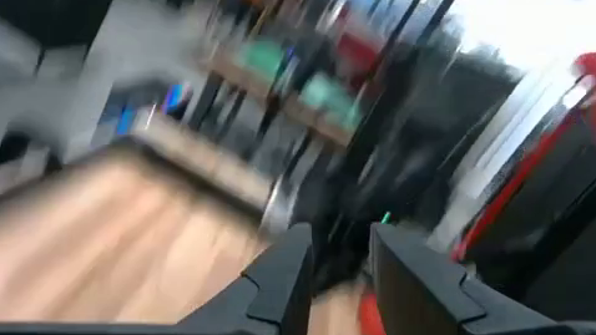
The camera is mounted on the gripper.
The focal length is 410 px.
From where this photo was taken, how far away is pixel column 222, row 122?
301 cm
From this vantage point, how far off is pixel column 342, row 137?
181 cm
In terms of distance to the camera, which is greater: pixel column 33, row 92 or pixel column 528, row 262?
pixel column 33, row 92
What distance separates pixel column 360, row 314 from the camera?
66 cm
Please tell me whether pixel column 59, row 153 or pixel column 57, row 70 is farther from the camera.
pixel column 57, row 70
